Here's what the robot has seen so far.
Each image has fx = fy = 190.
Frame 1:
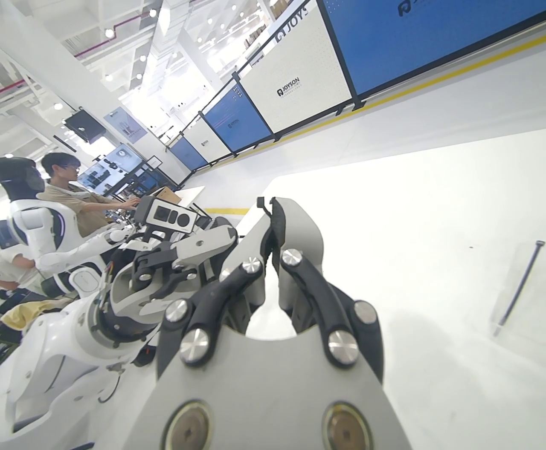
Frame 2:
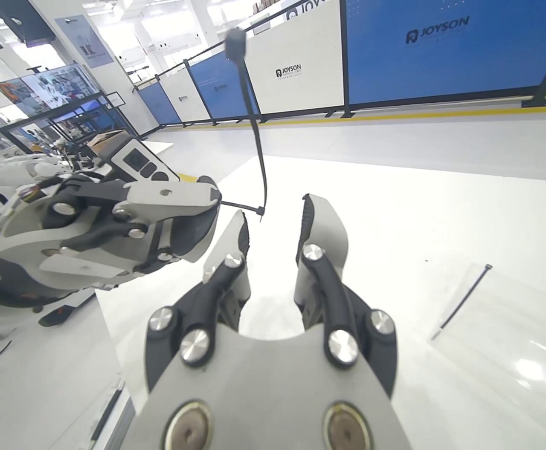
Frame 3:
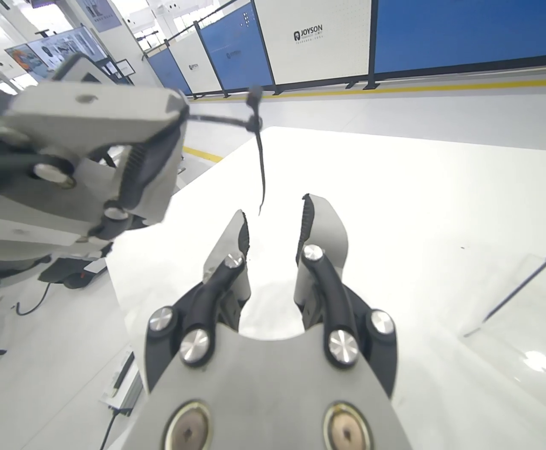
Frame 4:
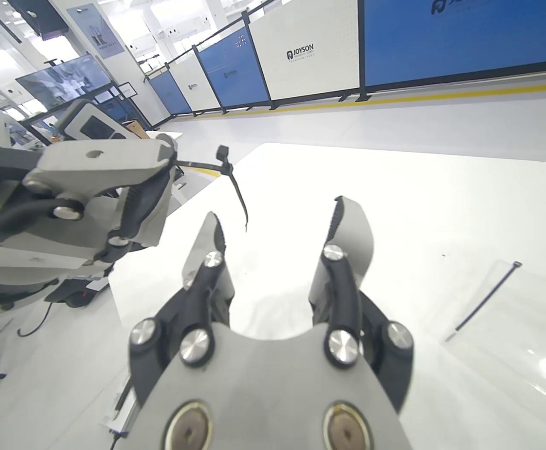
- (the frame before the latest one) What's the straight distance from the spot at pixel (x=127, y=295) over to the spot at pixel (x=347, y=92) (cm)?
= 257.6
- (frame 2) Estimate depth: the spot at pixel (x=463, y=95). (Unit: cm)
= 170.9
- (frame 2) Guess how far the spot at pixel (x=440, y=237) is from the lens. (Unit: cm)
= 28.8
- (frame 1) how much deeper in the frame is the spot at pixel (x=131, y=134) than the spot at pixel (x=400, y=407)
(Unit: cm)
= 373.4
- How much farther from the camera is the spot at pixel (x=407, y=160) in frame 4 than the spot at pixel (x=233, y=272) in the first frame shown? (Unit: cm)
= 29.0
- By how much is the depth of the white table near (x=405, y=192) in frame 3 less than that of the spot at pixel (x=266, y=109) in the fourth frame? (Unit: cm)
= 266.0
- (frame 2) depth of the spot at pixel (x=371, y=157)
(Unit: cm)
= 163.1
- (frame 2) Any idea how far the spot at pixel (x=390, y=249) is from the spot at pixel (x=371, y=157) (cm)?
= 154.9
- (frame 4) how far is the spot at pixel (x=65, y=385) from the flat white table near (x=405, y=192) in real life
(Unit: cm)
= 183.5
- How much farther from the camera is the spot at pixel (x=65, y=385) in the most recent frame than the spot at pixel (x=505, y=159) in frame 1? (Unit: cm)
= 71.6
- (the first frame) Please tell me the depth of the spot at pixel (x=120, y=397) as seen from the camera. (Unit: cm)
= 108.5
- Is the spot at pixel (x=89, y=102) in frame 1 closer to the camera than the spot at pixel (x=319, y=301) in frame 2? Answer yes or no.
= No
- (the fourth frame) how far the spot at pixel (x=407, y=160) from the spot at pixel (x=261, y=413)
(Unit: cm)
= 43.8
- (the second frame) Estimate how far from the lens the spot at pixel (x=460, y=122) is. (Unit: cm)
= 159.5
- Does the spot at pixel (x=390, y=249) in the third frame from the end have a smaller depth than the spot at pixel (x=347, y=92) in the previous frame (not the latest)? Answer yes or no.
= Yes
